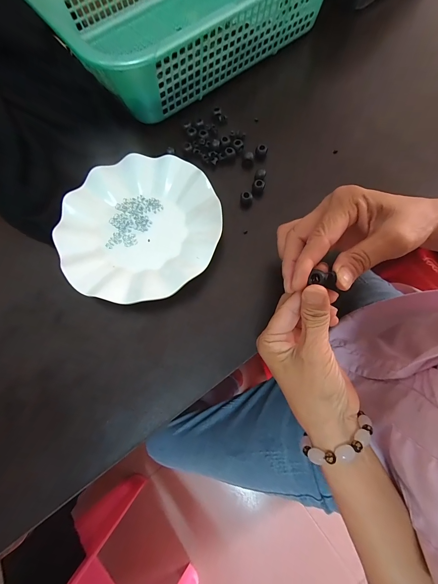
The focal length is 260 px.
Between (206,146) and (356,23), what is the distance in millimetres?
372

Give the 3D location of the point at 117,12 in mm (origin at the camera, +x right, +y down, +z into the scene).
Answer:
(-163, -451, 424)

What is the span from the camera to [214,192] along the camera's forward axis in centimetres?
30.5

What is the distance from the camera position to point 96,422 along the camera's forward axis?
10.15 inches

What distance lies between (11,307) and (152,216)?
19.2cm

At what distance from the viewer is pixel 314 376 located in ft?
0.63

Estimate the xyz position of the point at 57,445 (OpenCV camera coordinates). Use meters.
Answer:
(-0.155, 0.147, 0.253)

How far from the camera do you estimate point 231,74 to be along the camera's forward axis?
0.37 metres

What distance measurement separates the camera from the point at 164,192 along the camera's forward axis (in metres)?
0.33

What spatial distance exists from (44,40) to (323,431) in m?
0.49

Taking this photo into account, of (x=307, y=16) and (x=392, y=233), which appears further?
(x=307, y=16)

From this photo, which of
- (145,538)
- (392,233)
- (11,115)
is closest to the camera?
(392,233)

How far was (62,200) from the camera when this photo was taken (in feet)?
1.02

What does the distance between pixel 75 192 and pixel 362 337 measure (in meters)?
0.41

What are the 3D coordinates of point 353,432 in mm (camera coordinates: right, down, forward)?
(103, 108, 202)

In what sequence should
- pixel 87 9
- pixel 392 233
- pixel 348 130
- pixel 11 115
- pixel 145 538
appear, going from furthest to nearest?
pixel 145 538 > pixel 87 9 > pixel 348 130 > pixel 11 115 > pixel 392 233

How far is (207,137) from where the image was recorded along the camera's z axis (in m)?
0.35

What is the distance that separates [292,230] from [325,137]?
8.56 inches

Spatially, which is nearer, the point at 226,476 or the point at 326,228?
the point at 326,228

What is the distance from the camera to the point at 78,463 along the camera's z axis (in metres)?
0.24

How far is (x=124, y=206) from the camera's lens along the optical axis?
32.5 cm

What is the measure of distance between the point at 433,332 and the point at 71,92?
47.7 cm

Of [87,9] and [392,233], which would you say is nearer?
[392,233]
